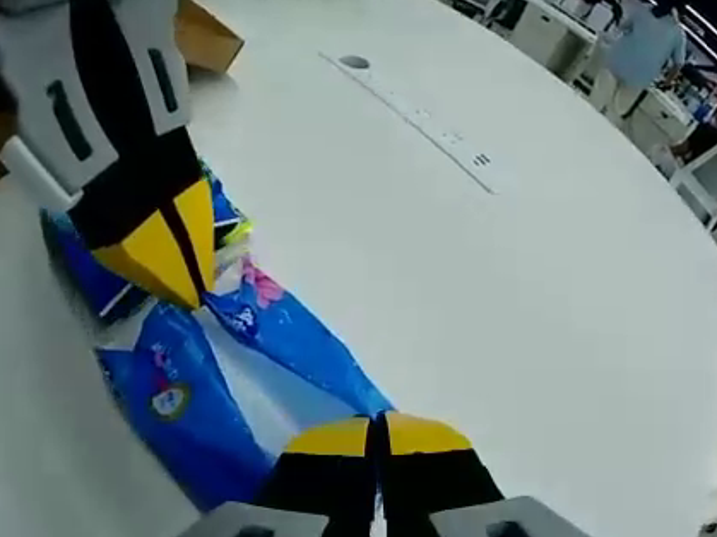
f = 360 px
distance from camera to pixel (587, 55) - 202.8 centimetres
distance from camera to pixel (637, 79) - 158.0 centimetres
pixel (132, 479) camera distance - 13.8 centimetres
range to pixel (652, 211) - 45.8 centimetres
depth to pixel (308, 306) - 22.1 centimetres
